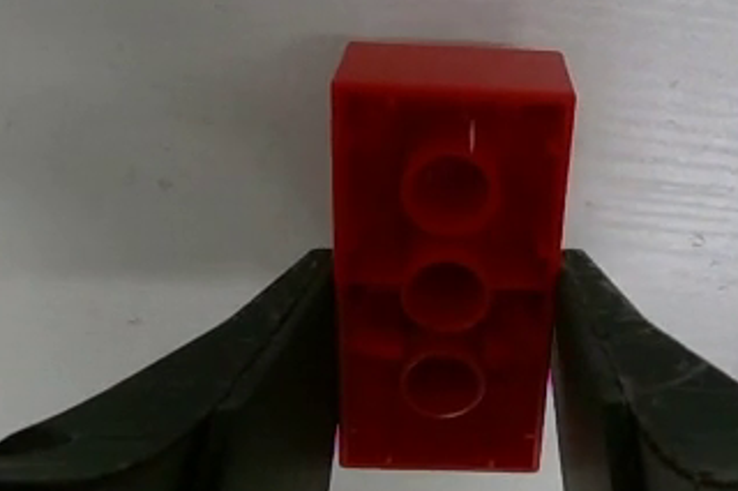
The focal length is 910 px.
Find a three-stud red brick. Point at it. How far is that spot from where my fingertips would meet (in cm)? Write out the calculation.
Where the fingertips would meet: pixel (443, 268), depth: about 14.9 cm
Three-stud red brick: pixel (450, 257), depth: about 12.8 cm
Forward = object depth - fingertip depth = 12.8 - 14.9 = -2.1 cm
Right of the fingertips: about 0.2 cm
Down from the fingertips: about -0.4 cm
Total distance = sqrt(forward^2 + right^2 + down^2) = sqrt((-2.1)^2 + 0.2^2 + (-0.4)^2) = 2.1 cm
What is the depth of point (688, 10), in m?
0.143
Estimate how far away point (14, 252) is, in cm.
15.7
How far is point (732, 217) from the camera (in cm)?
15.8
